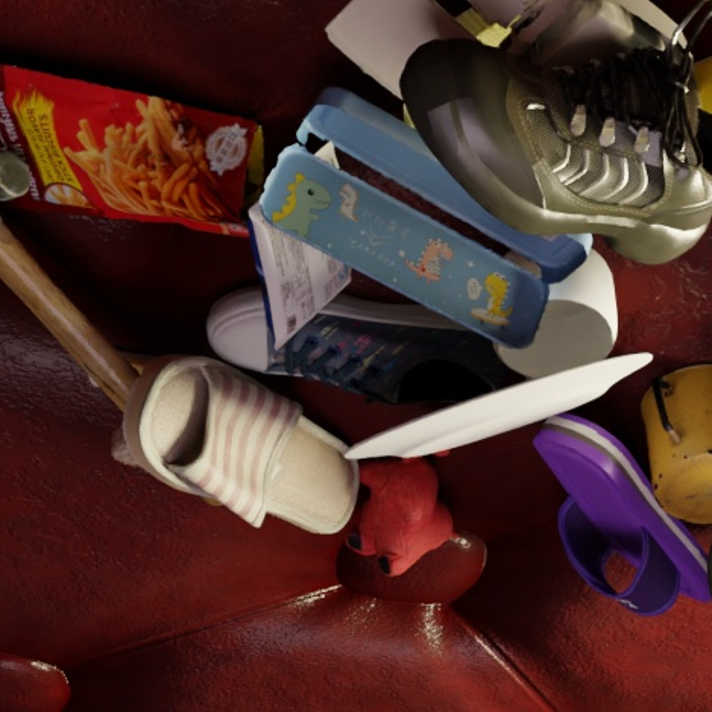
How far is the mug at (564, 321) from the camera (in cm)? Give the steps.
Edges: (609, 267), (508, 368)
Real size across the view ≈ 10.7 cm
Size in the image = √((609 − 508)² + (368 − 267)²) = 143 px
Focal length ≈ 1390 px
Depth = focal length × real size / size in the image = 1390 × 10.7 / 143 = 104.0 cm
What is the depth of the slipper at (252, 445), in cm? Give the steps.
Edges: (131, 390), (356, 502)
Real size across the view ≈ 19.6 cm
Size in the image = √((356 − 131)² + (502 − 390)²) = 251 px
Depth = focal length × real size / size in the image = 1390 × 19.6 / 251 = 108.5 cm
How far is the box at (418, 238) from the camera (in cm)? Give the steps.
Edges: (282, 151), (547, 301)
Real size across the view ≈ 20.0 cm
Size in the image = √((547 − 282)² + (301 − 151)²) = 305 px
Depth = focal length × real size / size in the image = 1390 × 20.0 / 305 = 91.1 cm
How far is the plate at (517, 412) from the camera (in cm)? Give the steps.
Edges: (344, 457), (652, 356)
Real size across the view ≈ 24.4 cm
Size in the image = √((652 − 344)² + (457 − 356)²) = 324 px
Depth = focal length × real size / size in the image = 1390 × 24.4 / 324 = 104.7 cm
